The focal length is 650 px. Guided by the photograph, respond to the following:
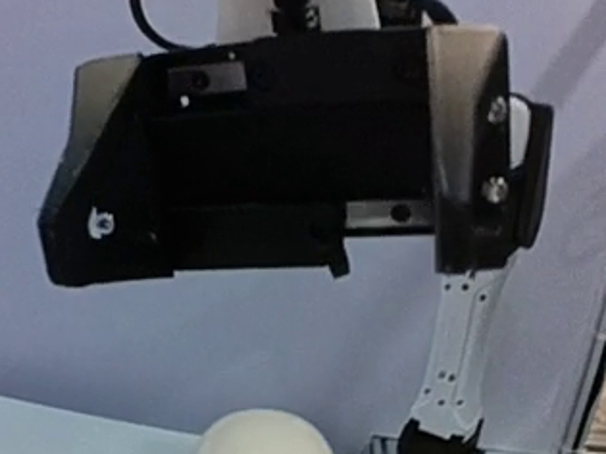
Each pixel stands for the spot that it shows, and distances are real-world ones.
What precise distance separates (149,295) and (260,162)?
2.336 feet

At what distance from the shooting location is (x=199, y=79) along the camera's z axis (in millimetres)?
189

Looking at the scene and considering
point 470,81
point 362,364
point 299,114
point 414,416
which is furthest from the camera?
point 362,364

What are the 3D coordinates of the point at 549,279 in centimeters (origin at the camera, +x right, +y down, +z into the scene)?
(33.2, 6.6, 83.8)

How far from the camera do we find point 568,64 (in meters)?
0.792

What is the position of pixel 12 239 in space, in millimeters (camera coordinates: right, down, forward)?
(-408, 12, 861)

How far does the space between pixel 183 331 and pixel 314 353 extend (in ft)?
0.591

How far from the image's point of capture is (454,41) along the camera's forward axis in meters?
0.155

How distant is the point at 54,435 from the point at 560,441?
0.709 metres

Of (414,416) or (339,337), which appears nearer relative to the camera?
(414,416)

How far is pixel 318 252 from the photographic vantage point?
195 mm

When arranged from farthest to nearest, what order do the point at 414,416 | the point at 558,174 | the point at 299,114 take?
the point at 558,174 → the point at 414,416 → the point at 299,114

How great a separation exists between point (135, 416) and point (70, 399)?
103 mm

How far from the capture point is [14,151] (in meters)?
0.841

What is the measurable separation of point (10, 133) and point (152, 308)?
0.316 metres

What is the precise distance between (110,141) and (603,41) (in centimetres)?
80.2

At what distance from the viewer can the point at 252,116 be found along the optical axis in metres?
0.188

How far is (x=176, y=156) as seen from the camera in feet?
0.631

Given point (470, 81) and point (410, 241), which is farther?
point (410, 241)

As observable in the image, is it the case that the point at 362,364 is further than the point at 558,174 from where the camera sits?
Yes

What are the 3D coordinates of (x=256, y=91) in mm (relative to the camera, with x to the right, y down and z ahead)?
(-13, -39, 185)

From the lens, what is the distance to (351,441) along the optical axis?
888 millimetres

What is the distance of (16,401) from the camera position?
0.838m
